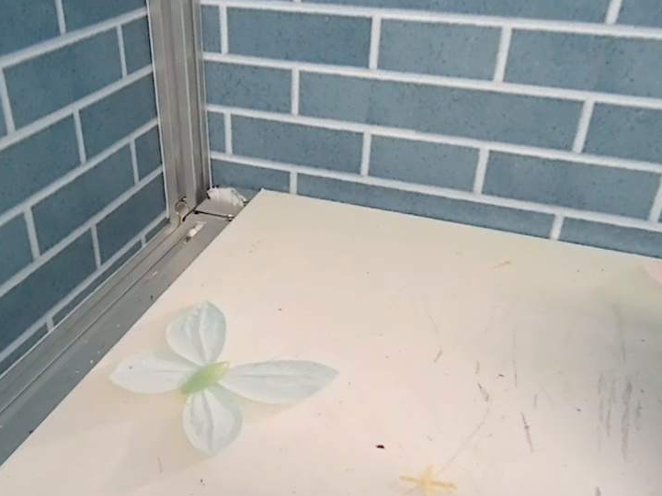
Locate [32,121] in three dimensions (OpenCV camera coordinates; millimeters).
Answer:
(-185, -71, 366)

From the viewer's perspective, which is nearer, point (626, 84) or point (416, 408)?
point (416, 408)

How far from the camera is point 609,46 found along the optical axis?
16.92 inches

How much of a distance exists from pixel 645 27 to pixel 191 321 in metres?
0.337

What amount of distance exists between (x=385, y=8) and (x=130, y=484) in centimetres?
34.9

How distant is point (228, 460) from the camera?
27.8 cm

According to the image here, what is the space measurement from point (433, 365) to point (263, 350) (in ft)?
0.310

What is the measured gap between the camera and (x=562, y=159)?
1.531 ft

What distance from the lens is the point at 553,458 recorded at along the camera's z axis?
0.960 ft

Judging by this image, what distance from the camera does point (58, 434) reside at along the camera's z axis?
28.3 cm

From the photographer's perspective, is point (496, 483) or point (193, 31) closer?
point (496, 483)

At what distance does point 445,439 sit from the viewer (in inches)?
11.71

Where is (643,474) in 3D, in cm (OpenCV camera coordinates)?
(13.7, 9.6, 28.8)

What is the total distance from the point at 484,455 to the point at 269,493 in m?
0.101

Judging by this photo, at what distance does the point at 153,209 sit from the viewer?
510 millimetres

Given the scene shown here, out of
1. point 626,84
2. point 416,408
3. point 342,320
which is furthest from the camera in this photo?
point 626,84

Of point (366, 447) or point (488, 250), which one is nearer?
point (366, 447)

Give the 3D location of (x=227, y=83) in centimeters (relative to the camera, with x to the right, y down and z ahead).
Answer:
(-9.2, -12.8, 52.1)

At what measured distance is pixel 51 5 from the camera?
36.8 centimetres

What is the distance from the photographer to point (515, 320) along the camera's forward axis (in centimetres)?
38.2

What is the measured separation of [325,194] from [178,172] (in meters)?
0.127

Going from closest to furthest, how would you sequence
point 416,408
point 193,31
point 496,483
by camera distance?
point 496,483, point 416,408, point 193,31

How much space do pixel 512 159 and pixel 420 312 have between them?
15.8cm
